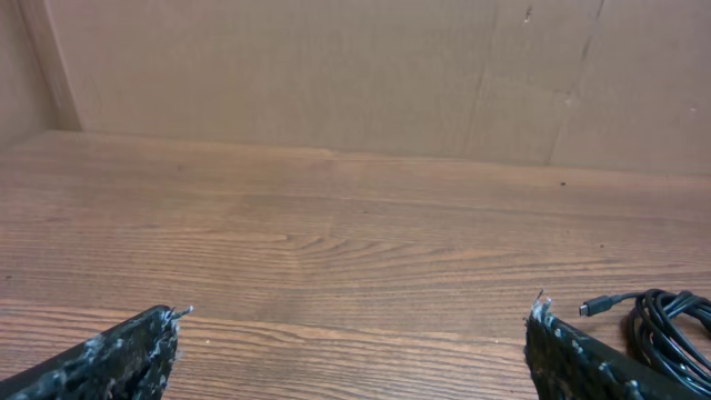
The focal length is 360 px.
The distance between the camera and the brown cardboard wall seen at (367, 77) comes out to 0.565 m.
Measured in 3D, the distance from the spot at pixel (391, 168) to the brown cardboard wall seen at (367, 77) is 0.148 m.
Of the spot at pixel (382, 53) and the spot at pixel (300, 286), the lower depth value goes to the spot at pixel (300, 286).
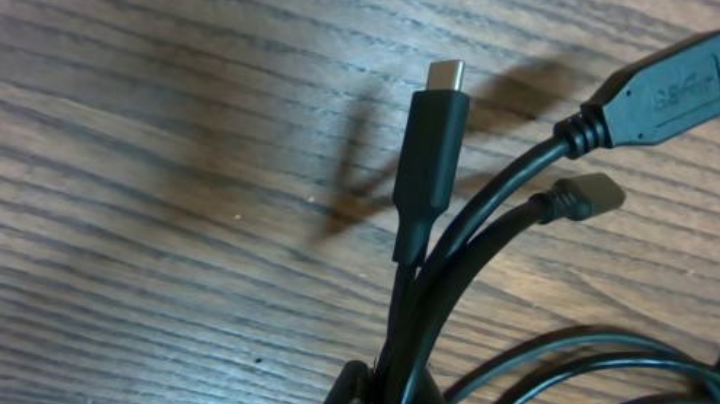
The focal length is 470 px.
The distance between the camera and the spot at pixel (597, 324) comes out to 0.153 m.
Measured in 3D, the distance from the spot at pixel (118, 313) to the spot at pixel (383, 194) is 0.075 m.
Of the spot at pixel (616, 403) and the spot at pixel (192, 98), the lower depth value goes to the spot at pixel (192, 98).
